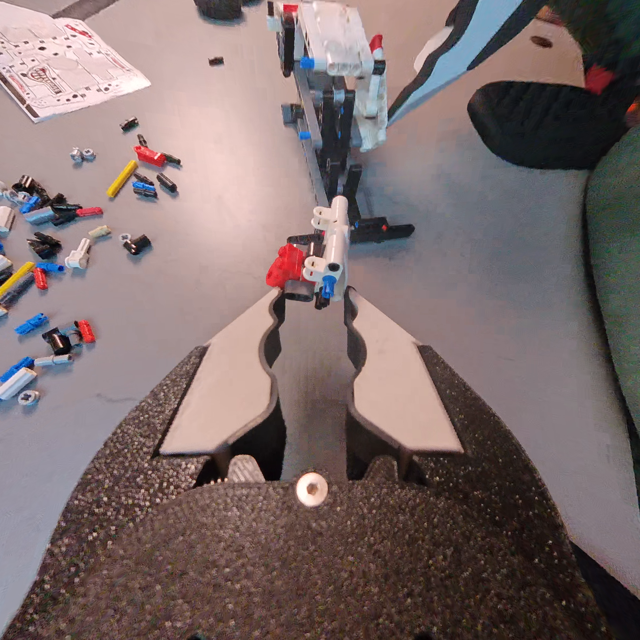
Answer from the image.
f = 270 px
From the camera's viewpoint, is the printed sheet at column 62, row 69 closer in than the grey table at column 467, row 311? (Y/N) N
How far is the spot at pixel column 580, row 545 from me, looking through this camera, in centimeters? 15 centimeters
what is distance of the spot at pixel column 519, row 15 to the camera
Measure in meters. 0.18 meters
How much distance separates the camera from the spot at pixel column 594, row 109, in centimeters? 31 centimeters
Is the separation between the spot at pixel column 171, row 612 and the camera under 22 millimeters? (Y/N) N
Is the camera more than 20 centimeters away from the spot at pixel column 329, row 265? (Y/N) N
